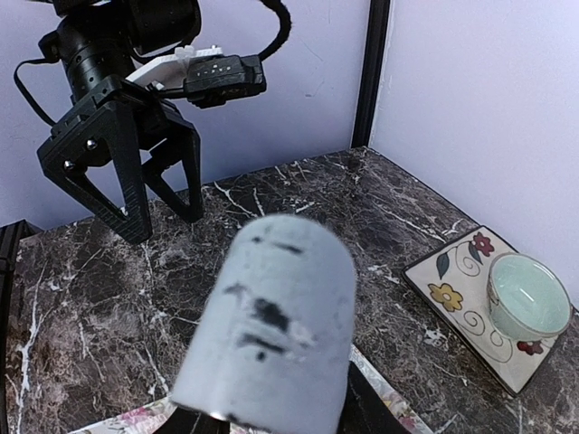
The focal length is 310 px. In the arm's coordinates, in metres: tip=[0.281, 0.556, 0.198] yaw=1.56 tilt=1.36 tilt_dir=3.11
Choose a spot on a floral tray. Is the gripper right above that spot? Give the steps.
Floral tray: pixel (450, 276)
Spot straight below the gripper: (282, 375)
Gap right in the picture ≈ 0.232 m
Gap up in the picture ≈ 0.196 m
Picture right, in the arm's axes = (cos(yaw), sin(yaw)) = (cos(1.56), sin(1.56)) = (0.011, 1.000)
Picture up, in the arm's axes = (-sin(yaw), cos(yaw)) = (-1.000, 0.011)
Move = gap right * picture right + gap up * picture up = 0.232 * (0.011, 1.000) + 0.196 * (-1.000, 0.011) = (-0.193, 0.234) m
Target = tip + move = (0.281, 0.556) + (-0.193, 0.234) = (0.088, 0.790) m
Length of the move = sqrt((-0.193)^2 + 0.234^2) = 0.303 m
Lined up (within 0.02 m)? 0.303 >= 0.02, so no
